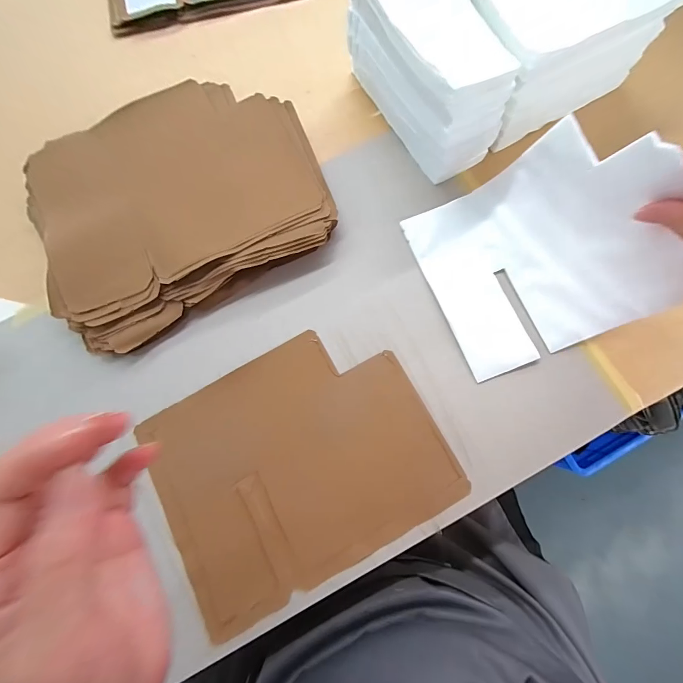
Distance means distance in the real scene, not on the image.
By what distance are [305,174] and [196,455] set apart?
285 millimetres

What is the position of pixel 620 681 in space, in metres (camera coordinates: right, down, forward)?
(0.703, 0.858, 0.865)

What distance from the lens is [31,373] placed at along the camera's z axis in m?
0.38

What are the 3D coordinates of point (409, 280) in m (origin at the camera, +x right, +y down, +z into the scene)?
(0.067, -0.060, 0.338)

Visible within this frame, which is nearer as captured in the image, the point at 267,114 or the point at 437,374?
the point at 437,374

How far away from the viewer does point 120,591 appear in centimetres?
15.9

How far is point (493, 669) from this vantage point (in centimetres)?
25.0

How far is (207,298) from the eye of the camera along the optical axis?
331 millimetres

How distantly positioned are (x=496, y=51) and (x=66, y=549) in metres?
0.40

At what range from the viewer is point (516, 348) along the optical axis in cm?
31.3

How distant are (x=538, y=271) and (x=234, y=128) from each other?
0.34 metres

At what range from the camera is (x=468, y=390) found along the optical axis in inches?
12.35

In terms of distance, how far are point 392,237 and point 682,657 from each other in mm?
1297

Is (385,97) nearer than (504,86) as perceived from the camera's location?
No

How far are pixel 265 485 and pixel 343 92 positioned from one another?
16.67 inches

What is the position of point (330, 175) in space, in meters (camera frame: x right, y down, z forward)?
(-0.012, -0.174, 0.360)

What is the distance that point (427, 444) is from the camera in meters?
0.31

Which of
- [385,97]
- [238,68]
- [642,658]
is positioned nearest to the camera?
[385,97]

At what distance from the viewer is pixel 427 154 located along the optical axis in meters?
0.34

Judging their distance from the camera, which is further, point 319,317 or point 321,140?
point 321,140

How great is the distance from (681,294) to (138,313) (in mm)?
471

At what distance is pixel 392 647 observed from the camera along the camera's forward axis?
0.29m

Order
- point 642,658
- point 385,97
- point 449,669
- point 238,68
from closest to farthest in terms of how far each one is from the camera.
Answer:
point 449,669 → point 385,97 → point 238,68 → point 642,658
